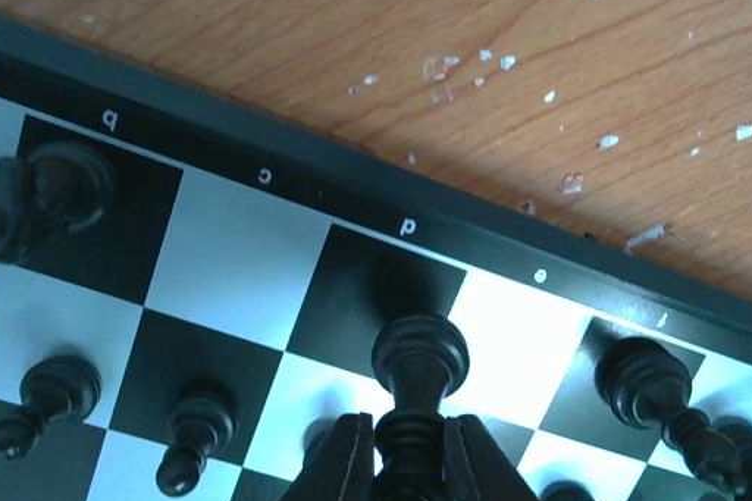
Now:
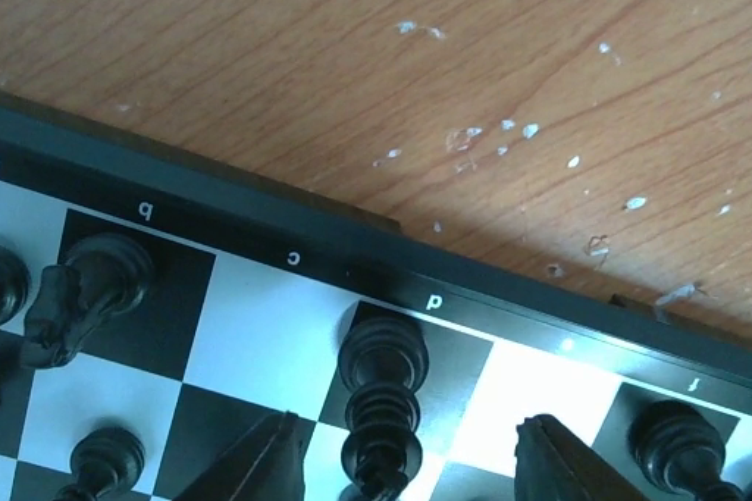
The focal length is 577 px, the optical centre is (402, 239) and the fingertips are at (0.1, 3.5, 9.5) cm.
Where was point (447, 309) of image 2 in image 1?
[421, 235]
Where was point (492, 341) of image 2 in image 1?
[466, 270]
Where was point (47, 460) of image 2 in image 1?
out of view
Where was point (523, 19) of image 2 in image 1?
out of view
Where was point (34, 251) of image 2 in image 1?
out of view
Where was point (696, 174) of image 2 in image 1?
[668, 114]
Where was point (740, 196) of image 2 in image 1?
[710, 138]
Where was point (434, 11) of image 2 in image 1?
out of view
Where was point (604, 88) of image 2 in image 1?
[581, 23]
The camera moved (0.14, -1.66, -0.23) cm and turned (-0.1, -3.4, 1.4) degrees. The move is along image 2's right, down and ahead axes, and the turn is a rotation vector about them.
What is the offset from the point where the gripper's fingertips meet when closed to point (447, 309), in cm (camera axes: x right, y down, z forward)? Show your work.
In image 1: (421, 235)
Lens distortion: small
With the camera's turn undone = (421, 235) rotated by (0.1, 3.4, -1.4) degrees = (455, 233)
Parallax in y = 233 - 309 = -76 px
Pixels from centre = 233 - 239 = -6 px
Depth = (focal length * move down - pixels from centre * move ahead) / parallax = (577 * (-1.66) - (-6) * (-0.23)) / (-76) = (-957.82 - 1.38) / (-76) = -959.2 / (-76) = 12.6 cm
Right of the camera = (x - centre x) * depth / focal length = (447 - 402) * 12.6 / 577 = 1.0 cm
Down from the camera = (y - centre y) * depth / focal length = (309 - 239) * 12.6 / 577 = 1.5 cm
Offset = (right, down, depth) - fingertips = (1.0, 1.5, 12.6) - (0.1, 3.5, 9.5) = (0.9, -2.0, 3.1) cm
Would the fingertips close on that exact spot? no
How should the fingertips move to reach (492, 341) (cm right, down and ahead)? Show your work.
In image 1: (466, 270)
Lens distortion: small
With the camera's turn undone = (466, 270) rotated by (0.1, 3.4, -1.4) degrees = (502, 267)
Parallax in y = 267 - 341 = -74 px
Pixels from centre = 267 - 239 = 28 px
Depth = (focal length * move down - pixels from centre * move ahead) / parallax = (577 * (-1.66) - 28 * (-0.23)) / (-74) = (-957.82 - (-6.44)) / (-74) = -951.38 / (-74) = 12.9 cm
Right of the camera = (x - centre x) * depth / focal length = (492 - 402) * 12.9 / 577 = 2.0 cm
Down from the camera = (y - centre y) * depth / focal length = (341 - 239) * 12.9 / 577 = 2.3 cm
Offset = (right, down, depth) - fingertips = (2.0, 2.3, 12.9) - (0.1, 3.5, 9.5) = (1.9, -1.2, 3.4) cm
Would the fingertips close on that exact spot? no
